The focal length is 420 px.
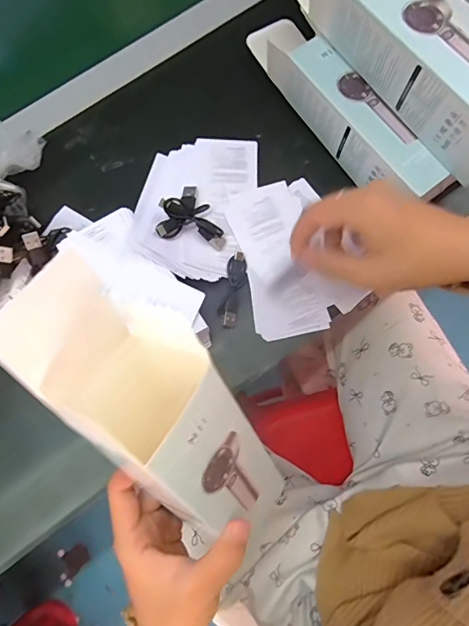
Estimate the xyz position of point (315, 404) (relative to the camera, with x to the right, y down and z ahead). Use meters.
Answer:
(0.125, 0.143, 0.648)

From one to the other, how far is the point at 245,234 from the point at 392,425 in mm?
291

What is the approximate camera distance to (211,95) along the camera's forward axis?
16.15 inches

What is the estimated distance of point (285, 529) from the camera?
0.44 m

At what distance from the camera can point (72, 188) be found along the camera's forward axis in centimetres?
38.8

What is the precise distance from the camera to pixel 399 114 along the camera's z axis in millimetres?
328

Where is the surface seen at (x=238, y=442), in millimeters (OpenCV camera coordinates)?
(2, 75, 241)

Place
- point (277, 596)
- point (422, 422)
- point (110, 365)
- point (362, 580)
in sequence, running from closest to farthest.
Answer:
point (110, 365), point (362, 580), point (277, 596), point (422, 422)

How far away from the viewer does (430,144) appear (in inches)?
12.56

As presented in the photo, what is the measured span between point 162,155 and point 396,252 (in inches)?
9.03

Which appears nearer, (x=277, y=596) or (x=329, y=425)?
(x=277, y=596)

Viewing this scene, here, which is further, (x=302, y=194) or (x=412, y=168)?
(x=302, y=194)

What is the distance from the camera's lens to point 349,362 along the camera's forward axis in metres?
0.53

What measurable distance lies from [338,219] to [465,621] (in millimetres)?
247

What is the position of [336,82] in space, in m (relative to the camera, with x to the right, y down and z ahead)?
(0.082, -0.187, 0.338)

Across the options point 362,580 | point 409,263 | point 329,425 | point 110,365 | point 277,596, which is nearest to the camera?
point 110,365

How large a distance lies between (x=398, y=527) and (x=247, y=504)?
188 mm

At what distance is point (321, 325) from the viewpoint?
355 mm

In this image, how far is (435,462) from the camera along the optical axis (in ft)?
1.42

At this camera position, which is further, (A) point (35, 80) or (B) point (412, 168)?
(A) point (35, 80)

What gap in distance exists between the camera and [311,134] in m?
0.39

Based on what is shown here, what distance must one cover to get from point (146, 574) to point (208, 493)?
0.08m

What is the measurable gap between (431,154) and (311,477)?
0.41 meters
